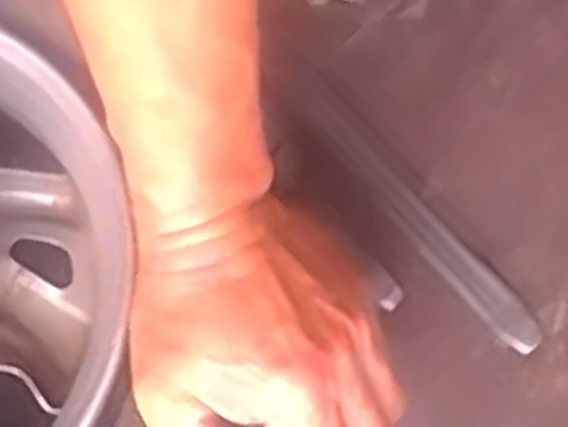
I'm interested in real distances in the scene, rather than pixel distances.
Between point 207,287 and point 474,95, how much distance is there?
21.5 cm

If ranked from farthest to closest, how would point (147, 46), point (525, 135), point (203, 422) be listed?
point (525, 135)
point (203, 422)
point (147, 46)

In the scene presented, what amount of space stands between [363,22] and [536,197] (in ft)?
0.45

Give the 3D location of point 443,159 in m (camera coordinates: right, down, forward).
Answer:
(0.079, -0.027, 0.482)

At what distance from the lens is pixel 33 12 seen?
466mm

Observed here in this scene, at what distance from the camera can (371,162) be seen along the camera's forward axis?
0.49 metres

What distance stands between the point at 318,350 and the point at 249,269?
3.8 cm

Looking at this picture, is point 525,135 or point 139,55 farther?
point 525,135

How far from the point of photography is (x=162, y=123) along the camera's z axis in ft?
1.08

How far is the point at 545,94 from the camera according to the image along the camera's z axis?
1.644 ft

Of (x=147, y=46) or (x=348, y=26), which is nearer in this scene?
(x=147, y=46)

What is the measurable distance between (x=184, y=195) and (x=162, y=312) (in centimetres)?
4.2

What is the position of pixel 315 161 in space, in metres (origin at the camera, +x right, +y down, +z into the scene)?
(0.016, -0.026, 0.487)

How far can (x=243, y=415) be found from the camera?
1.130ft

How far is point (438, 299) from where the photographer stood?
1.504 feet

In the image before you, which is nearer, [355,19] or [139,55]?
[139,55]

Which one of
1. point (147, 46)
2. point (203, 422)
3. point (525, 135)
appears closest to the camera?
point (147, 46)

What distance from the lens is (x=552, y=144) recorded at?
48.7 cm

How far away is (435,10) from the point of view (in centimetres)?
53.5

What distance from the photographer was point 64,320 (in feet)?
1.43

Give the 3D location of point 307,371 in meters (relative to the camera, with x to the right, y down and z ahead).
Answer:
(0.008, 0.055, 0.341)

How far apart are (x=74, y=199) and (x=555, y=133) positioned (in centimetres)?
23.7

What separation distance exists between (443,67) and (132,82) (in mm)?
240
